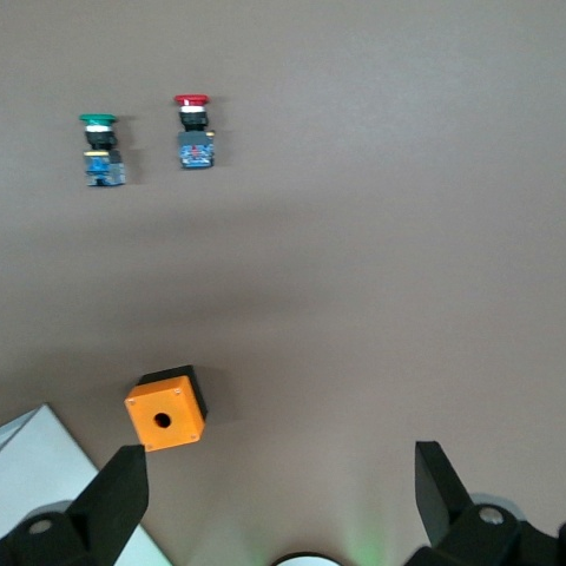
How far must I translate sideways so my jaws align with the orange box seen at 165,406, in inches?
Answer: left: 6.5 in
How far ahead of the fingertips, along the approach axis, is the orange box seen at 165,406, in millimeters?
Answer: approx. 382 mm
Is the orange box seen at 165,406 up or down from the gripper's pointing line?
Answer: down
